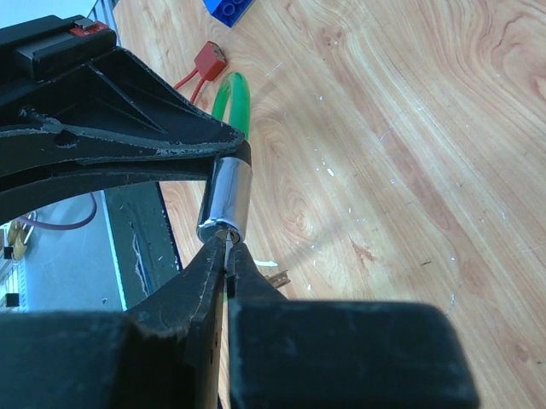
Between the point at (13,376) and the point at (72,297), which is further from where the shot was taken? The point at (72,297)
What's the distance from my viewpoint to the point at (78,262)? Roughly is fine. Approximately 58 cm
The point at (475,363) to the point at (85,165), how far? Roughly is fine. Approximately 25 cm
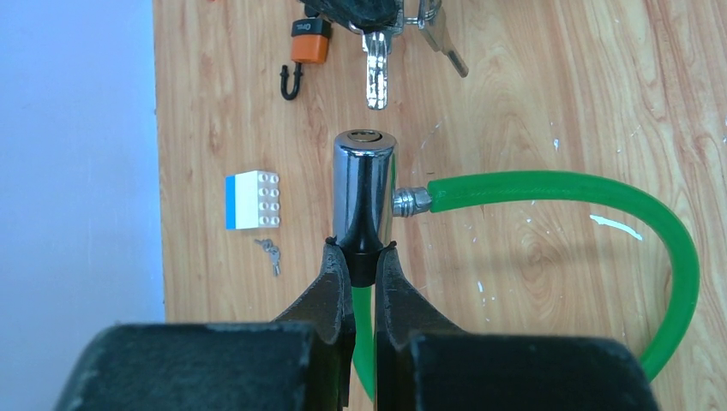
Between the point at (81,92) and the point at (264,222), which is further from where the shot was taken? The point at (81,92)
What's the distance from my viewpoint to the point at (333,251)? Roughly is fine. Approximately 13 cm
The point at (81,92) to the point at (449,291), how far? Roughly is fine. Approximately 59 cm
